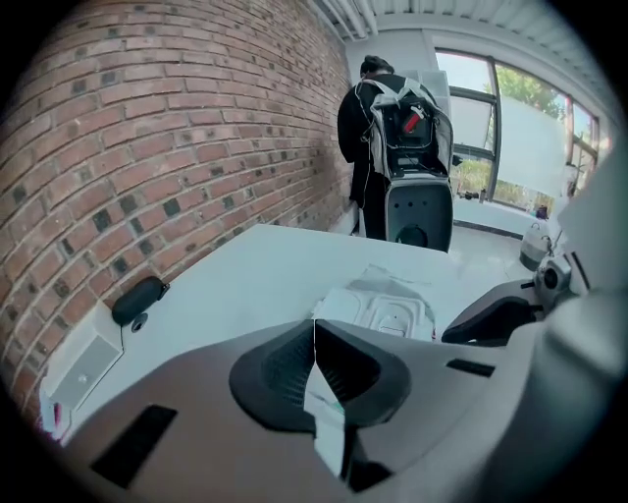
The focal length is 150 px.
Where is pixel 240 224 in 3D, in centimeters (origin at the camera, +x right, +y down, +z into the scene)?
(-26.7, -9.2, 51.3)

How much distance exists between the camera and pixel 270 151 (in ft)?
1.83

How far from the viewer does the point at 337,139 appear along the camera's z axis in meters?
1.12

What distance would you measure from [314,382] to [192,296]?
0.30m

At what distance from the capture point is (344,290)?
0.659 feet

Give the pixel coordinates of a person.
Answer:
(351,128)

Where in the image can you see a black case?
(136, 301)

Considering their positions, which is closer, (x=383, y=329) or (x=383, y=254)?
(x=383, y=329)

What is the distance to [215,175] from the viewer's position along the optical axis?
38.9 centimetres

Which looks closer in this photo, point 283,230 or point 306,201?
point 283,230

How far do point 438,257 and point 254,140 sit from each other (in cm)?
69.4

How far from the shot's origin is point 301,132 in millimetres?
705

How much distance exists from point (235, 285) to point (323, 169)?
998 millimetres

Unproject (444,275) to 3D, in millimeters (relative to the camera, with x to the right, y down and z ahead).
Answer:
(243, 48, 218)

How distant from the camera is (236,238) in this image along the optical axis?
1.524ft

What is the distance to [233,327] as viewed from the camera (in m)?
0.20

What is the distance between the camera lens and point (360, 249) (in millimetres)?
322

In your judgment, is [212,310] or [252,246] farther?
[252,246]

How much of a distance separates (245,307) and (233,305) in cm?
2.9
